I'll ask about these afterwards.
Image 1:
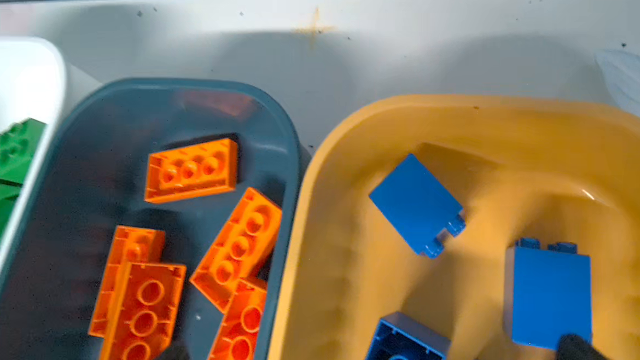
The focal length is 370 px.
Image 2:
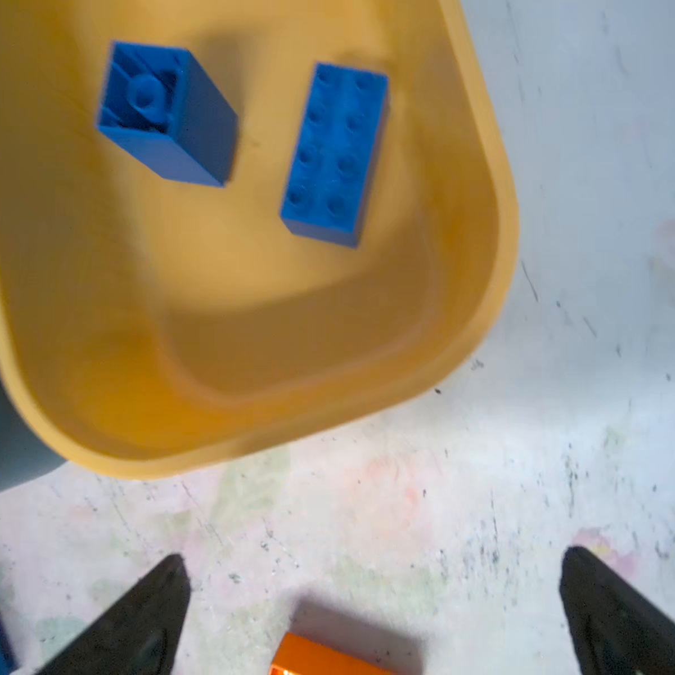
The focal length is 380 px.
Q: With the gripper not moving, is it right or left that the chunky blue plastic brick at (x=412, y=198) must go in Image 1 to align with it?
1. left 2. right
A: 1
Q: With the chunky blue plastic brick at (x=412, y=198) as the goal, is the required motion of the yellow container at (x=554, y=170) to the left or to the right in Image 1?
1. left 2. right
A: 1
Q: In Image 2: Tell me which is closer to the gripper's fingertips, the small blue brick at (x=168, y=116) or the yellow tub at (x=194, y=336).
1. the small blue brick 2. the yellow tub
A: 2
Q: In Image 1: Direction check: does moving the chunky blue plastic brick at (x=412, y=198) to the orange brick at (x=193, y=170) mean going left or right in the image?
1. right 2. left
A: 2
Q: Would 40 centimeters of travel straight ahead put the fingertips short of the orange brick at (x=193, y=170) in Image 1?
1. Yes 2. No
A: 2
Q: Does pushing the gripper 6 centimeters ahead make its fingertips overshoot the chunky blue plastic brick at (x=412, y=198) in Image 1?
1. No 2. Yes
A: 1
